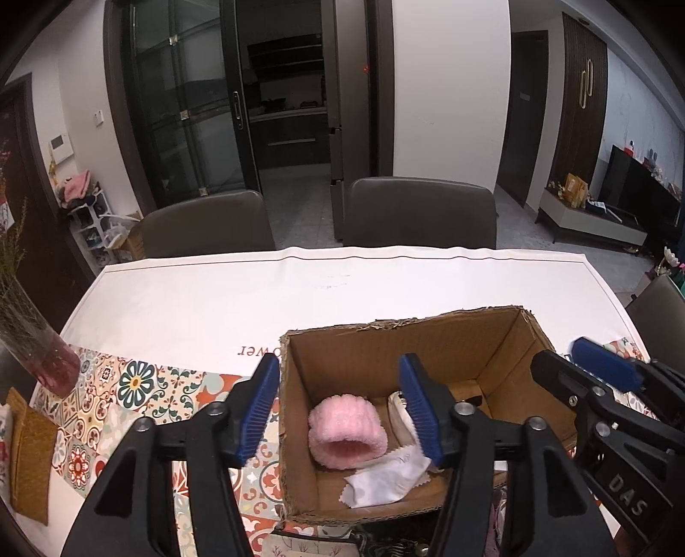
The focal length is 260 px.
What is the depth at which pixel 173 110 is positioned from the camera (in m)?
1.00

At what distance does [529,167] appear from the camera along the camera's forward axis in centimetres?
209.8

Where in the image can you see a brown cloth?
(30, 454)

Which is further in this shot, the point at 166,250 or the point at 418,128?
the point at 418,128

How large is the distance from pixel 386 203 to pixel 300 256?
22.6 centimetres

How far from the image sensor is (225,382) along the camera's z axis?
1.109 feet

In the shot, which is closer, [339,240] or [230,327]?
[230,327]

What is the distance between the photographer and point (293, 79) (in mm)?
2511

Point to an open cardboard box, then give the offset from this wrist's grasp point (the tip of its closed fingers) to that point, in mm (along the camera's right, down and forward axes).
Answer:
(411, 330), offset (62, -1, 87)

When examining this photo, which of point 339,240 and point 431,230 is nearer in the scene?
point 431,230

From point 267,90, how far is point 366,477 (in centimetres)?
381.6

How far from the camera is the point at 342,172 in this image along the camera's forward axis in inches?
57.86

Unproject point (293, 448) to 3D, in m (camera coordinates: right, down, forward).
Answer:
(-0.033, 0.110, 0.159)

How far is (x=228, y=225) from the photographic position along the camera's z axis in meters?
0.56

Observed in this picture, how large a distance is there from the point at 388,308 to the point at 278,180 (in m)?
2.88

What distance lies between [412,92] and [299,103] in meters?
2.46

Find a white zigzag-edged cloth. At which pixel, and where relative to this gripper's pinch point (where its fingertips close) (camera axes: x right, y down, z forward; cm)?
[385, 476], offset (4.7, 14.9, 8.3)

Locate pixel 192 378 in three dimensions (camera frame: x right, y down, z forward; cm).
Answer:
(-22.4, 13.2, 34.1)

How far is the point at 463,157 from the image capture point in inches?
44.11

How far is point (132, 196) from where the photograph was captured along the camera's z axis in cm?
123.5
